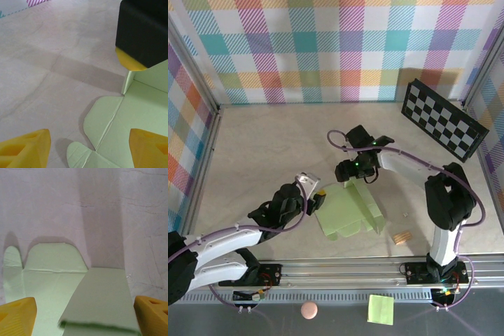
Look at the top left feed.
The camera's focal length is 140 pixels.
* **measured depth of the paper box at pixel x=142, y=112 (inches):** 8.5
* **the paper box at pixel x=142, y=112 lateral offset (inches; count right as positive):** 3.4
